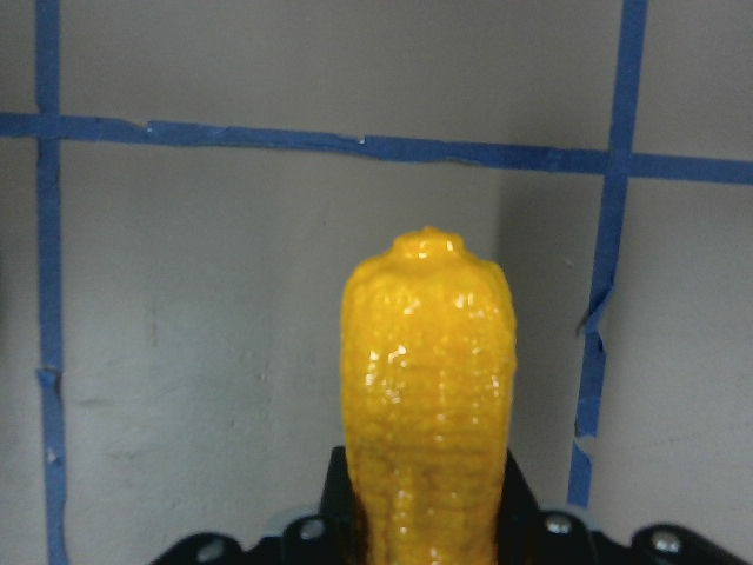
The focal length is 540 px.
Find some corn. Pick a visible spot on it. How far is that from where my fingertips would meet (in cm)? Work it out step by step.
Where the fingertips would meet: at (420, 483), depth: about 16.0 cm
Corn: at (430, 390), depth: about 12.5 cm
Forward = object depth - fingertip depth = 12.5 - 16.0 = -3.5 cm
Right of the fingertips: about 0.0 cm
Down from the fingertips: about -3.5 cm
Straight-line distance = sqrt(forward^2 + right^2 + down^2) = sqrt((-3.5)^2 + 0.0^2 + (-3.5)^2) = 4.9 cm
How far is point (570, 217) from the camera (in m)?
0.23
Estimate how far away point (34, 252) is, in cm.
23.6
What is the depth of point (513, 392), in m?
0.24
